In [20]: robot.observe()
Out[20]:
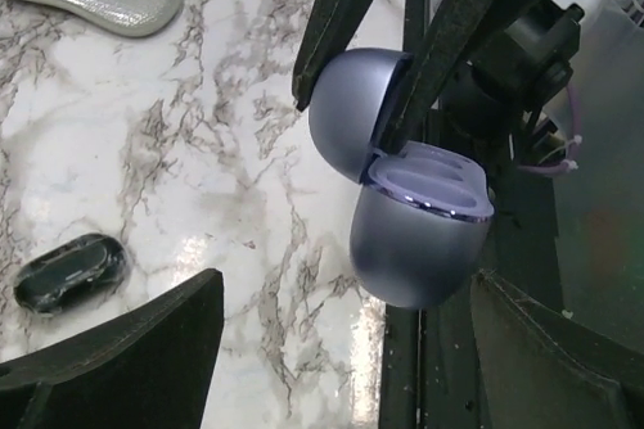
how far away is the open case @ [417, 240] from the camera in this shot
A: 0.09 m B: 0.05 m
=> A
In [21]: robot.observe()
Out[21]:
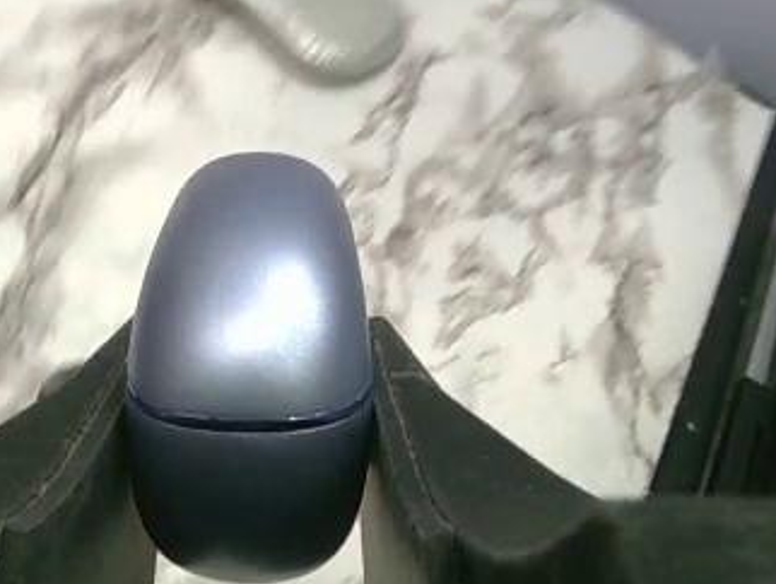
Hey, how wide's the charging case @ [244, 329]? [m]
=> 0.03 m
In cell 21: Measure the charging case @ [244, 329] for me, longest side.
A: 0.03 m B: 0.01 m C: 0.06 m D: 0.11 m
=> C
